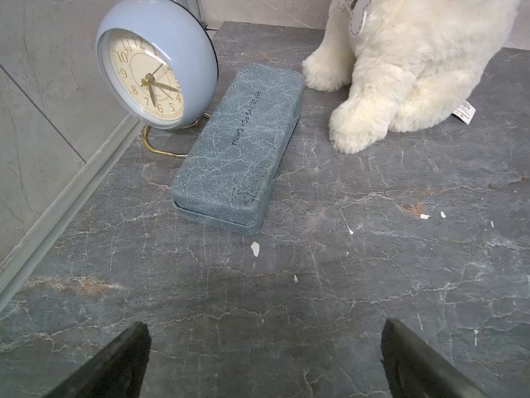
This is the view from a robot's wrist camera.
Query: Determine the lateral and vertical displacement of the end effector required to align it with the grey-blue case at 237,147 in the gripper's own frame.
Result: 2.0 centimetres to the left, 4.1 centimetres up
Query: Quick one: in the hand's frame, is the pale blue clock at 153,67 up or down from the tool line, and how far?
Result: 9.3 centimetres up
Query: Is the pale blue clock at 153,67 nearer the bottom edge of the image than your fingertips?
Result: no
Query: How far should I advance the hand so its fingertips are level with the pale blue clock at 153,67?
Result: 14.9 centimetres
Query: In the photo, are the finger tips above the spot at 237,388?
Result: yes
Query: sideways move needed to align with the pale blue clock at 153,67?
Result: 8.7 centimetres to the left
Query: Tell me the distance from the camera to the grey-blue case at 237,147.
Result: 18.2 centimetres
